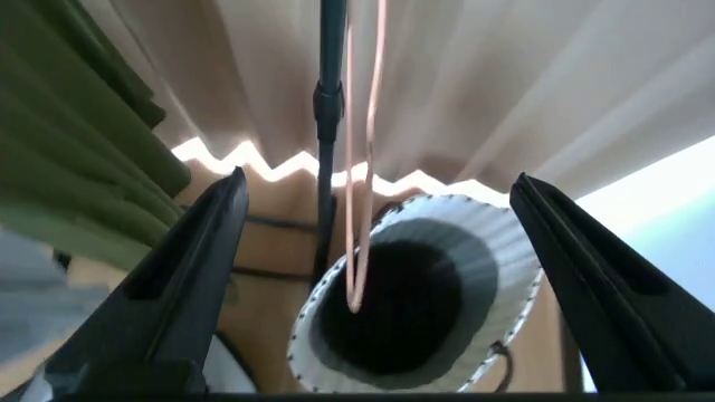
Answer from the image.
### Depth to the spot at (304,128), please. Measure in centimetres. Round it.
It's 100 centimetres away.

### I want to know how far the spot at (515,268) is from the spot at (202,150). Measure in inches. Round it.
Around 35 inches, point to point.

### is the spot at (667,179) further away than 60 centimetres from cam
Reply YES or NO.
YES

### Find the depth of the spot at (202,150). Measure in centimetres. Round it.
The camera is 107 centimetres from the spot at (202,150).

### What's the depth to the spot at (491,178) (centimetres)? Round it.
Around 120 centimetres.

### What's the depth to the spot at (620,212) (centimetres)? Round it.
The camera is 99 centimetres from the spot at (620,212).

